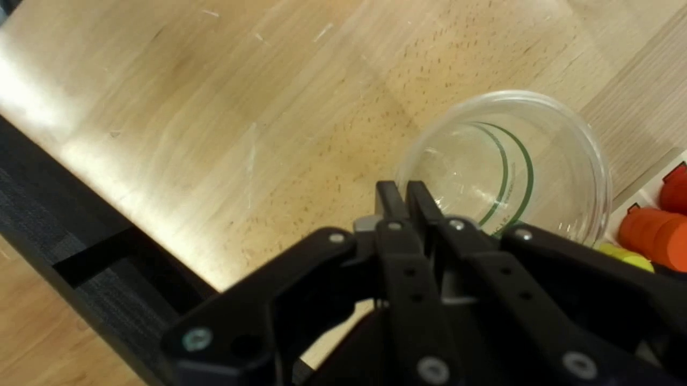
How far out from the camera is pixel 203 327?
86 millimetres

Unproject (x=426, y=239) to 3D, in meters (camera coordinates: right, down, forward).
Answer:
(0.028, 0.018, 0.140)

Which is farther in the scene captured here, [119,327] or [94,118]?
[119,327]

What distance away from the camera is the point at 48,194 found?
1.14m

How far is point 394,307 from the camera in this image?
0.280ft

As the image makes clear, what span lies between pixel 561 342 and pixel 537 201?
25.1cm

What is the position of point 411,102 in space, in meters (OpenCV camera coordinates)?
(0.047, -0.063, 0.286)

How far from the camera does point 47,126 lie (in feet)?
0.88

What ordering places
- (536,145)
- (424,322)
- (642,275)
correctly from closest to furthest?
1. (424,322)
2. (642,275)
3. (536,145)

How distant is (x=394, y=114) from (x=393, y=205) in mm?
146

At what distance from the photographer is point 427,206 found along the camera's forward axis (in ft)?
0.49

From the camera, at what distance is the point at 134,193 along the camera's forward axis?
279 millimetres

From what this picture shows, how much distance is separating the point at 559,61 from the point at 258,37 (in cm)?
21.9

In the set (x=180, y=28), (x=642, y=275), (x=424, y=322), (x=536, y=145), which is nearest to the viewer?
(x=424, y=322)

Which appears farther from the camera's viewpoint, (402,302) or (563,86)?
(563,86)

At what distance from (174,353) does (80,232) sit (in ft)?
4.33

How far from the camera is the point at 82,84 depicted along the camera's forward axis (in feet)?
0.87

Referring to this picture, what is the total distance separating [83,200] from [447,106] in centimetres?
121.2

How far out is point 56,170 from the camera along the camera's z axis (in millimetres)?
1129

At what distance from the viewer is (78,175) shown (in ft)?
0.90

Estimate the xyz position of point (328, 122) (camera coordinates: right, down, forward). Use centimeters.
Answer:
(-1.4, -4.8, 28.3)

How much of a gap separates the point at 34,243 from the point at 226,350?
1402mm

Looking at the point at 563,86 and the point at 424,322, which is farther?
the point at 563,86
